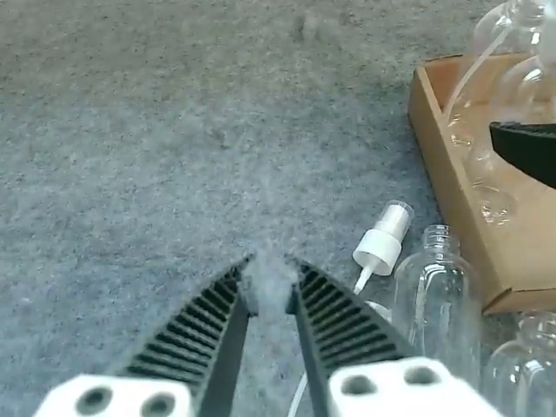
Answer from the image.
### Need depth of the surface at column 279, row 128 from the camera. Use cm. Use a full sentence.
The distance between the lens and the surface at column 279, row 128 is 29cm.

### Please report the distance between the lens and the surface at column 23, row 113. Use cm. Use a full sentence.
The surface at column 23, row 113 appears at a camera distance of 32cm.

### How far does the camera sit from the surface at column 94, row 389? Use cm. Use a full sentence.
In this image, the depth of the surface at column 94, row 389 is roughly 8cm.

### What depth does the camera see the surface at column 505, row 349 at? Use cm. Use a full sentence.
The surface at column 505, row 349 is at a depth of 20cm.

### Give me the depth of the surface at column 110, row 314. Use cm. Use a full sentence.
The surface at column 110, row 314 has a depth from the camera of 23cm.

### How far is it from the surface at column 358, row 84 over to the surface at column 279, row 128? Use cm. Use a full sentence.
Going straight from the surface at column 358, row 84 to the surface at column 279, row 128 covers 7cm.

